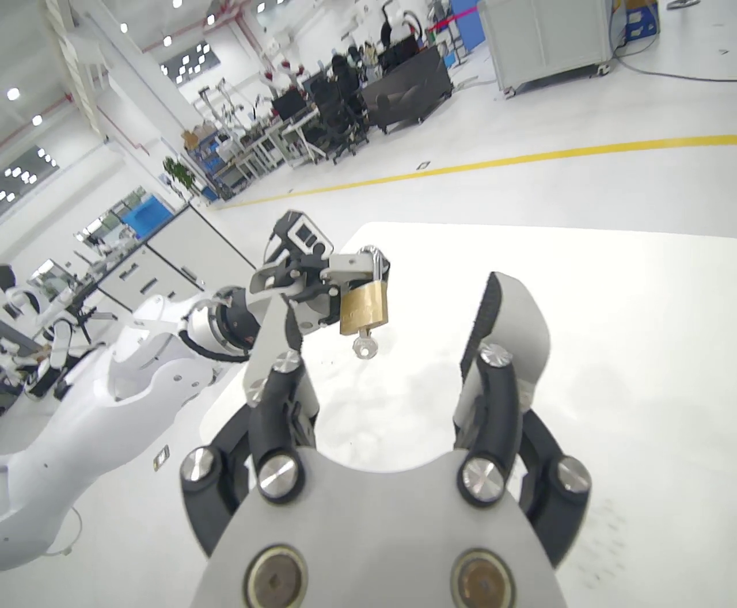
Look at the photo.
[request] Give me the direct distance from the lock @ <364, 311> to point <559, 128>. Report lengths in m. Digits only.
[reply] 2.42
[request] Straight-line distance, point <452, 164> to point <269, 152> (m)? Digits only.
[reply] 4.66
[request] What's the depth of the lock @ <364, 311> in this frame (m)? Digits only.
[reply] 0.22
